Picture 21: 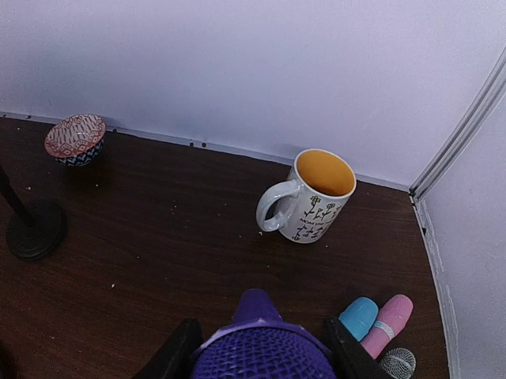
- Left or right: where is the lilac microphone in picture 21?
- Right
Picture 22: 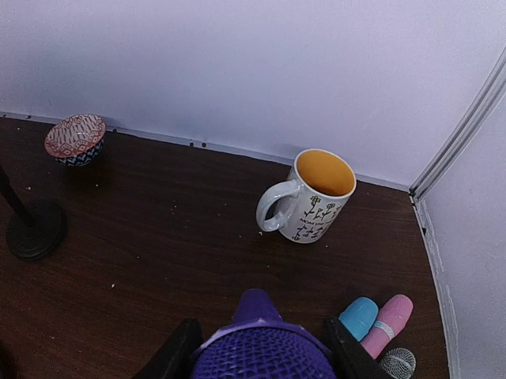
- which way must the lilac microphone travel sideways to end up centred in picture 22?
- Left
